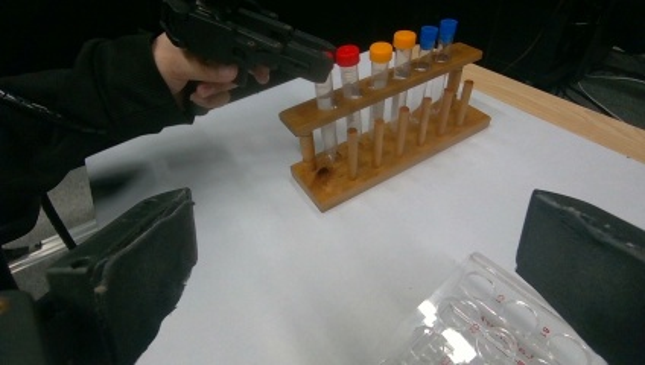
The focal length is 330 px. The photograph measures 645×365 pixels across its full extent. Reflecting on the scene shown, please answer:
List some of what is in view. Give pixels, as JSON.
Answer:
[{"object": "clear rack", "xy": [486, 326]}]

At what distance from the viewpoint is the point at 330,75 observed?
0.290 m

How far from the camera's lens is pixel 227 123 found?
46.3 cm

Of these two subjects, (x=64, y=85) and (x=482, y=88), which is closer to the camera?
(x=64, y=85)

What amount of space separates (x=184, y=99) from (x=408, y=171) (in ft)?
0.785

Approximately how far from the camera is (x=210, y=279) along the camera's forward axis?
0.940ft

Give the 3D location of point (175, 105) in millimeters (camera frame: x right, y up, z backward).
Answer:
(-133, 69, -300)

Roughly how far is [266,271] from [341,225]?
81 millimetres

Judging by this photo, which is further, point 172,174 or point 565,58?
point 565,58

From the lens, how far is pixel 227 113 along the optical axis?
48.3 centimetres

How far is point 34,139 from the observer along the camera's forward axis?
27.8 centimetres

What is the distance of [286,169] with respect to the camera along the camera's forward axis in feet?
1.252

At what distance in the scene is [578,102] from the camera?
1484 mm

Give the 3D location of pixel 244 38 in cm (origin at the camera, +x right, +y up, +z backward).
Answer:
(-5.8, 10.8, -24.7)

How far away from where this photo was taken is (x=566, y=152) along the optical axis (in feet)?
1.183

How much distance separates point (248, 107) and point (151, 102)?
210mm

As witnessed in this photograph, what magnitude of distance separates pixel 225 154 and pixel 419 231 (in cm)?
24.8

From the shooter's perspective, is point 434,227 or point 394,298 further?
point 434,227
